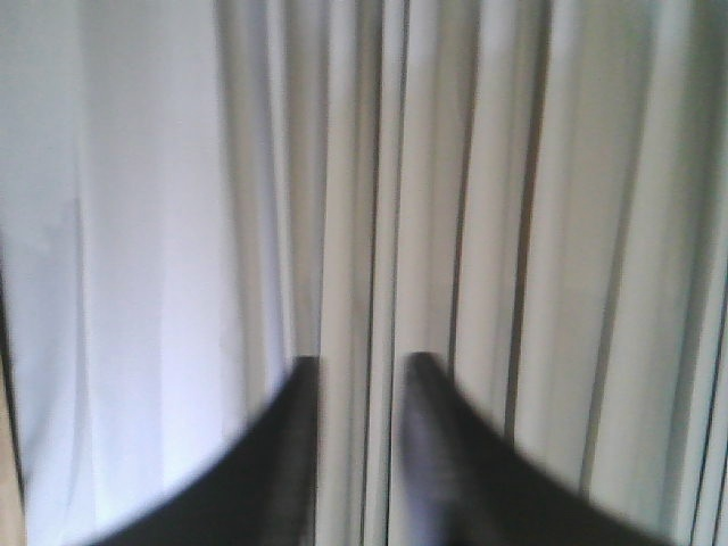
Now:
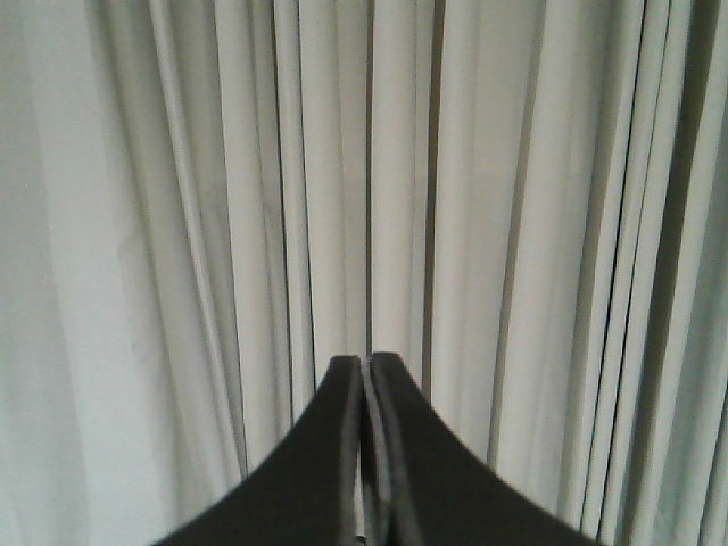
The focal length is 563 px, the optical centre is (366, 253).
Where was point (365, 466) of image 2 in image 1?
on the gripper
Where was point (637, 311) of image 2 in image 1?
out of view
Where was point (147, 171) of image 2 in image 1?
[252, 265]
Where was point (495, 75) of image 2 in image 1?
[588, 201]
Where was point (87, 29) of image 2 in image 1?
[219, 142]
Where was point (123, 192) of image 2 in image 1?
[230, 284]
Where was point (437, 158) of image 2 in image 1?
[524, 275]
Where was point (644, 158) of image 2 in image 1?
out of view
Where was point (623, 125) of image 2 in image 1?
[721, 260]
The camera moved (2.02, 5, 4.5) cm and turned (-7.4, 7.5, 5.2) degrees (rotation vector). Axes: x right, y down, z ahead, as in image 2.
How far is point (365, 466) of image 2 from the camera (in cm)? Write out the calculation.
Match in image 1: it moves with the camera, so can't triangulate
Depth ≈ 10.9 cm
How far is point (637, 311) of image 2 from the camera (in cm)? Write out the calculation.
Match in image 1: out of view, so can't triangulate
Depth ≈ 99.4 cm
